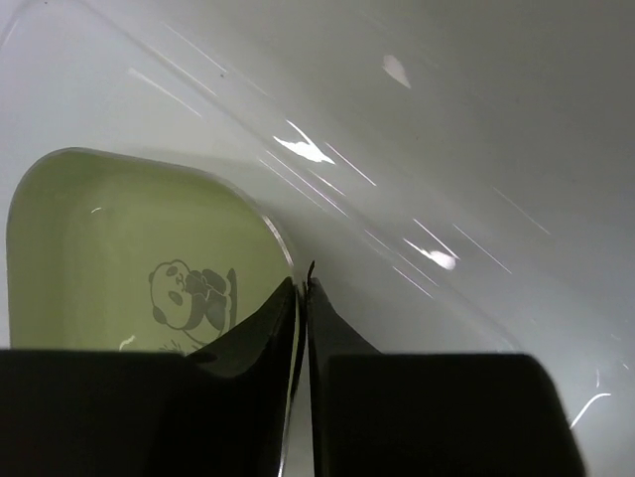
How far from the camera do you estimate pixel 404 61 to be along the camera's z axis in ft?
0.55

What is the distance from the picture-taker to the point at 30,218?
0.18m

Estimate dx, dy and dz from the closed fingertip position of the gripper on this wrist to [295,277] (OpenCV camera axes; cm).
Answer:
(-0.4, -0.2, 2.5)

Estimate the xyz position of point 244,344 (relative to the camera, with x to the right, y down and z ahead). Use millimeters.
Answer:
(-16, 22, 85)

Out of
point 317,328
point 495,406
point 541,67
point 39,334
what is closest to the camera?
point 495,406

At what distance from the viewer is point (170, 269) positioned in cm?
18.6

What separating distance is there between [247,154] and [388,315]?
0.10 metres

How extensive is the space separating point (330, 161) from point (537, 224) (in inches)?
3.67

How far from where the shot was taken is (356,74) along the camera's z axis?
0.555 feet

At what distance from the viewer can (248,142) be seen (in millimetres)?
177

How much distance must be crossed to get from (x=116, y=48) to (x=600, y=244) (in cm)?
23.6

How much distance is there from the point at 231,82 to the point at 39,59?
0.10 m

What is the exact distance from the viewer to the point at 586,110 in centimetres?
15.8

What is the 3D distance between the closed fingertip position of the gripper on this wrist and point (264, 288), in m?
0.03

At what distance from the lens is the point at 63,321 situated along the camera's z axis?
0.20 meters

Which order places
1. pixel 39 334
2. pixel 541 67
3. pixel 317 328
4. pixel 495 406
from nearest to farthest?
1. pixel 495 406
2. pixel 317 328
3. pixel 541 67
4. pixel 39 334

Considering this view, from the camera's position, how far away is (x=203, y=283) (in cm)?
18.3

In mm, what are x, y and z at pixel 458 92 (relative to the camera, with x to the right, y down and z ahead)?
(60, -65, 165)

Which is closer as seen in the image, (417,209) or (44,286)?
(417,209)

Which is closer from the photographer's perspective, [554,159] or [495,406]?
[495,406]

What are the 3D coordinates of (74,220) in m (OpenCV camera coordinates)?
(-0.120, -0.012, 0.190)

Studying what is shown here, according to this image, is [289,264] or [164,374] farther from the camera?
[289,264]

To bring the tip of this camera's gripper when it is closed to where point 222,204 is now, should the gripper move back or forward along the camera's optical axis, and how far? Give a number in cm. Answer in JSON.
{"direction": "forward", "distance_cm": 2.6}

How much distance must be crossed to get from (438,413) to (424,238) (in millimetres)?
145

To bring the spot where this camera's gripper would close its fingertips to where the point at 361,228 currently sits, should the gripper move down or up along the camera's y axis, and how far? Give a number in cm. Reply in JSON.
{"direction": "up", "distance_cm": 2.4}

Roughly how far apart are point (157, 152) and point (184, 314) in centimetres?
7.9

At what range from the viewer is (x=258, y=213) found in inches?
6.87
